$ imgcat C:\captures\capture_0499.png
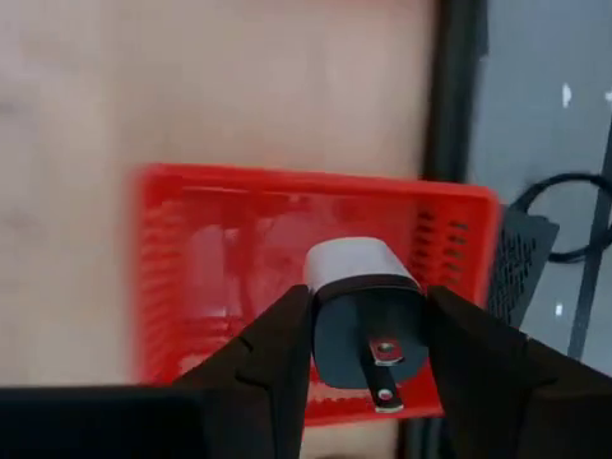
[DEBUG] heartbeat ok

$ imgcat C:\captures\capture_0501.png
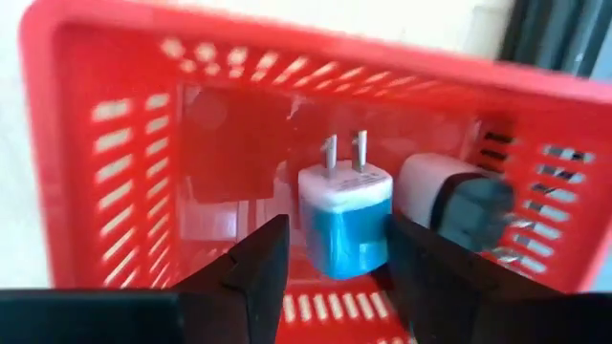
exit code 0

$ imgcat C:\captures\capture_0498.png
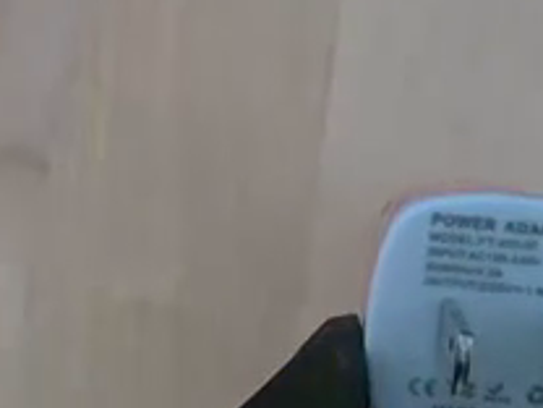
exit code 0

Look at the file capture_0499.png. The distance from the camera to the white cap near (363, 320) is 96 mm.
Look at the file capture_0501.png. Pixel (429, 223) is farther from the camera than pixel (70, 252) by 48 mm.
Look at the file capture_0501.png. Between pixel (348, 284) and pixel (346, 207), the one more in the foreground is pixel (346, 207).
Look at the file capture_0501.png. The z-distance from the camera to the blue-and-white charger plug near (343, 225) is 101 mm.
